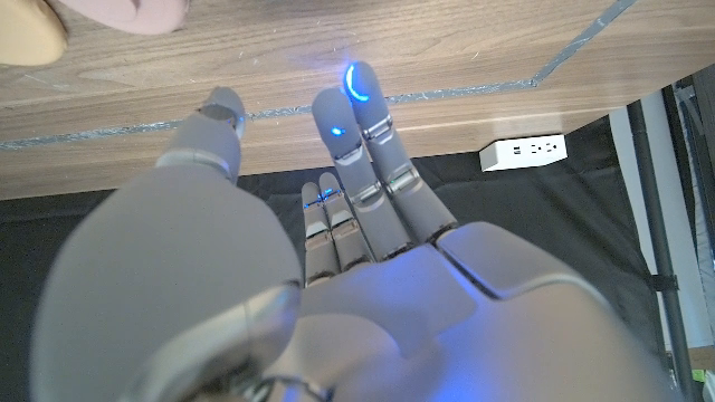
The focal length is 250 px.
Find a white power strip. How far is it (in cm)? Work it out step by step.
Pixel: (534, 151)
Endpoints: (521, 139), (524, 167)
Size in the image = sqrt((524 - 521)^2 + (167 - 139)^2) = 28 px
Actual size ≈ 5.7 cm
Depth = focal length * actual size / size in the image = 250 * 5.7 / 28 = 50.9 cm
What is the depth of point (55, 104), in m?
0.25
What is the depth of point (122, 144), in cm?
35.4
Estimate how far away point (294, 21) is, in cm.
19.0
